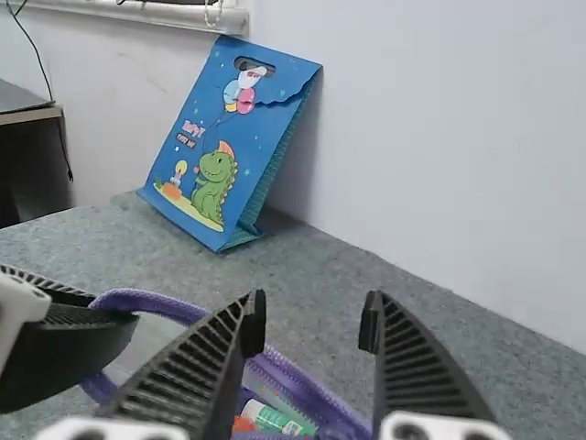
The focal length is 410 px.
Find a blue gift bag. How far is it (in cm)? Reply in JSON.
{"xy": [233, 137], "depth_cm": 55.5}
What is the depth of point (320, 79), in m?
0.523
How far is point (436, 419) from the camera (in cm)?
7.4
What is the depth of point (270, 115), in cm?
53.1
